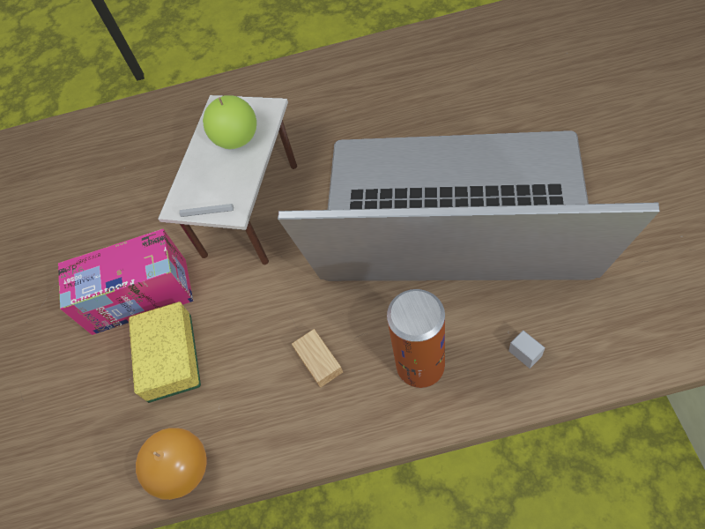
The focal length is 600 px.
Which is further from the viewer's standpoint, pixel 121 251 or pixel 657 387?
pixel 121 251

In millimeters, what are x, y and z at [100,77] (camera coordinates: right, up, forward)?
(-1031, 765, 2458)

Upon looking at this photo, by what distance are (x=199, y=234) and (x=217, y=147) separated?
5.17 inches

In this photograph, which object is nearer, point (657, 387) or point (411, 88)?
point (657, 387)

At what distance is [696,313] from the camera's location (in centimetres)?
65.3

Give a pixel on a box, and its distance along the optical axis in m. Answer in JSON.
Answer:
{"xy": [123, 281], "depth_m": 0.683}

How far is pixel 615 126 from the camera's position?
797 millimetres

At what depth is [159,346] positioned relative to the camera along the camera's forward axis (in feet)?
2.223

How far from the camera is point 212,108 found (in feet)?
2.217

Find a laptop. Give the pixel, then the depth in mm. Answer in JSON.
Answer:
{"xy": [463, 230], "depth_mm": 551}

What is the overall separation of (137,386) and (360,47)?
60.5 centimetres

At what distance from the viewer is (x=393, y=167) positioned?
795 mm

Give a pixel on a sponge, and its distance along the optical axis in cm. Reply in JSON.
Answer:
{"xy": [163, 353], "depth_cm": 67.3}

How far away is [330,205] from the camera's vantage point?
0.776m

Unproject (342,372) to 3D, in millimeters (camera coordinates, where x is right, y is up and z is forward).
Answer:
(-11, -120, 670)

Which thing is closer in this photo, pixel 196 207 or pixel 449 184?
pixel 196 207

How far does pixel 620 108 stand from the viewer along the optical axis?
2.663 ft

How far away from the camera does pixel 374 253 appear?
2.048ft

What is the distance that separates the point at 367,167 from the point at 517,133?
8.05 inches

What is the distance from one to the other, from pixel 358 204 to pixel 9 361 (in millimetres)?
471

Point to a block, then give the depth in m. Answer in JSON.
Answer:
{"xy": [317, 358], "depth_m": 0.665}
